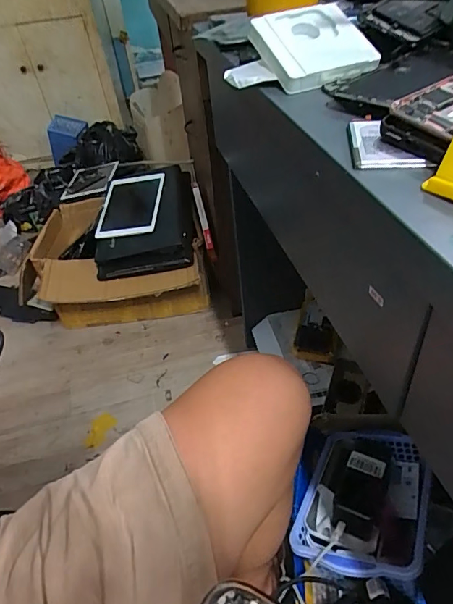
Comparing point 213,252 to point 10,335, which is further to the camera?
point 10,335

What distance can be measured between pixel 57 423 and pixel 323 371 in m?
0.624

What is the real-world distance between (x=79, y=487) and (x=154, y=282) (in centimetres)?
78.4

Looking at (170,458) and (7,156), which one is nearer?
(170,458)

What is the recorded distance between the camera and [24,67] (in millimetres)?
1757

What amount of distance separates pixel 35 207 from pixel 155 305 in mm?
683

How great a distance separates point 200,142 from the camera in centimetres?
109.2

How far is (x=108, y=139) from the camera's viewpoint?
5.595ft

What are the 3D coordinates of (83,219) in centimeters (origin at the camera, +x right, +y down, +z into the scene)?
(-43.1, -24.8, 132.7)

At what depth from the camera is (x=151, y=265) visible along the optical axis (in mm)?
1124

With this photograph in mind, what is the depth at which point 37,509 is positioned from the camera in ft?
1.224

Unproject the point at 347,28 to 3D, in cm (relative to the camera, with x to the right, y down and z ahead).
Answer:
(12.1, -27.4, 43.3)

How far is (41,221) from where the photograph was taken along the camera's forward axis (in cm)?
147.4

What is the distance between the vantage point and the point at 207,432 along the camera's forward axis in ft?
1.284

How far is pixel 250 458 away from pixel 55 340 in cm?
97.3

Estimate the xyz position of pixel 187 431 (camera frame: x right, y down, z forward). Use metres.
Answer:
(-0.034, 0.115, 0.392)

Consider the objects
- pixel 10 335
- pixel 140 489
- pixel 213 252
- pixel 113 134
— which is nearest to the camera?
pixel 140 489

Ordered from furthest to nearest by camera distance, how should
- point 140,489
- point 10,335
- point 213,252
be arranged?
point 10,335 → point 213,252 → point 140,489

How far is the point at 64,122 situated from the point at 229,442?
1810 millimetres

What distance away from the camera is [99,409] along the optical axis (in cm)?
104.3

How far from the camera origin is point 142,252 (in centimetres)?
112.4

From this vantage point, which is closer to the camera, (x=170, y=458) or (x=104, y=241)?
(x=170, y=458)

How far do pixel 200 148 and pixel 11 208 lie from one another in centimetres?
90.7
